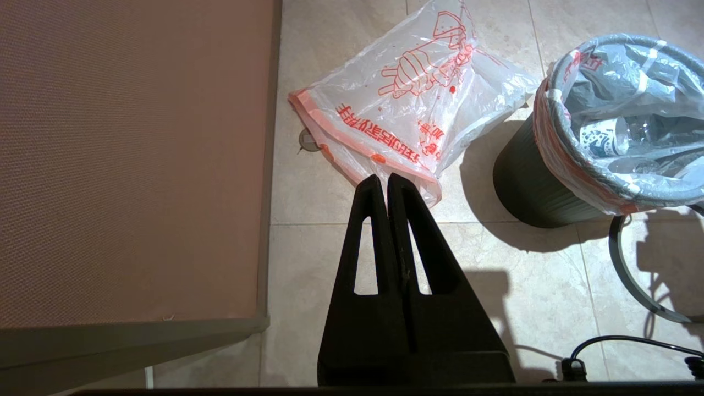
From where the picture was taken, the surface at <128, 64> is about 27 cm away.
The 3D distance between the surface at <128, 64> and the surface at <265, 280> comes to 43 cm.
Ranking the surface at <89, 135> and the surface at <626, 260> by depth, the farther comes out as the surface at <626, 260>.
